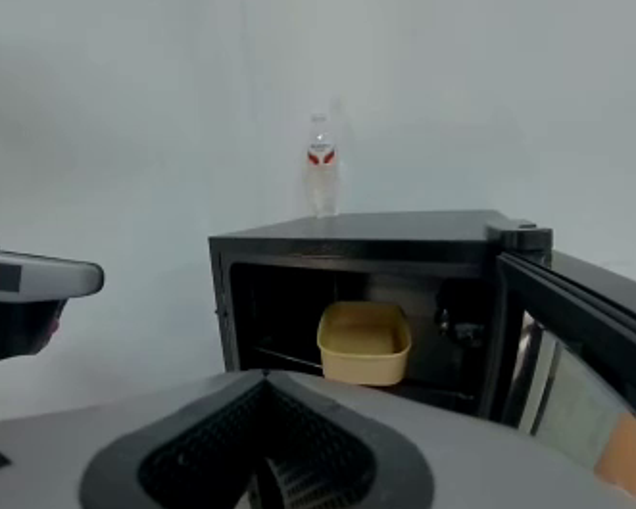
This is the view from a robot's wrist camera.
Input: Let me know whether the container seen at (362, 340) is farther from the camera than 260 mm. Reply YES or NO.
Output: YES.
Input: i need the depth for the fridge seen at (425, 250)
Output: 264 mm.
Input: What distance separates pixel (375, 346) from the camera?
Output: 410 mm.
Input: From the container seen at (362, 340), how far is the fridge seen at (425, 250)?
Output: 211 mm.
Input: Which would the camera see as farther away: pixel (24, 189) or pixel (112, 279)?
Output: Pixel (112, 279).
